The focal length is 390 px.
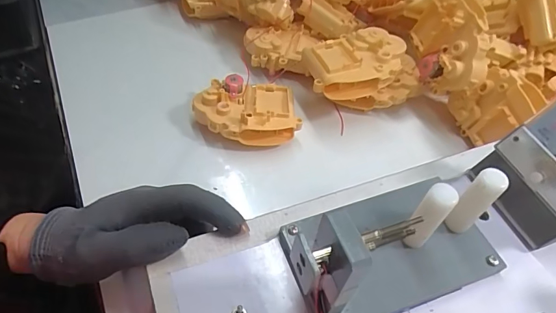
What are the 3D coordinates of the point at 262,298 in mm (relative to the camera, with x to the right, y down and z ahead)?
(-9, 83, 227)

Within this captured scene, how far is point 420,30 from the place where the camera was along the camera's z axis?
41.2 cm

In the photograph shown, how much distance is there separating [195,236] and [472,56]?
28.6cm

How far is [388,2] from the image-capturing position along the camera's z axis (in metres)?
0.434

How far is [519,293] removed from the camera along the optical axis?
24.2 centimetres

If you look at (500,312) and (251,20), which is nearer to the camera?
(500,312)

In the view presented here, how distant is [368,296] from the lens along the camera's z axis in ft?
0.737

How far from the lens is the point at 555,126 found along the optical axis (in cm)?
24.8

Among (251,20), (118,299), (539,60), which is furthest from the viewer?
(251,20)

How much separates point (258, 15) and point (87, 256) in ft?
1.019

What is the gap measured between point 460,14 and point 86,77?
486 millimetres

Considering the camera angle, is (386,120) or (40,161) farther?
(40,161)

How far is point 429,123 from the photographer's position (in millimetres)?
421

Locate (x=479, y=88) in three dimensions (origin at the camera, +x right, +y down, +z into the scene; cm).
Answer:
(18.8, -6.4, 37.5)

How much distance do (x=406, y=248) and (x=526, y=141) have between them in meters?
0.104

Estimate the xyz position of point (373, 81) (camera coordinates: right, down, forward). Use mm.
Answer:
(89, -70, 369)

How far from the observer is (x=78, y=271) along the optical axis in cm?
24.4

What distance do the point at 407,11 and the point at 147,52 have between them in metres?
0.325

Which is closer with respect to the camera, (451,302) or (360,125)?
(451,302)

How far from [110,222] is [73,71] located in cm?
39.4

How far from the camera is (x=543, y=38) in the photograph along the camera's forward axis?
14.75 inches

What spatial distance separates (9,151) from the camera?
2.044 ft

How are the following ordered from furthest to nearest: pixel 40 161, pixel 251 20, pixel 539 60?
pixel 40 161 > pixel 251 20 > pixel 539 60
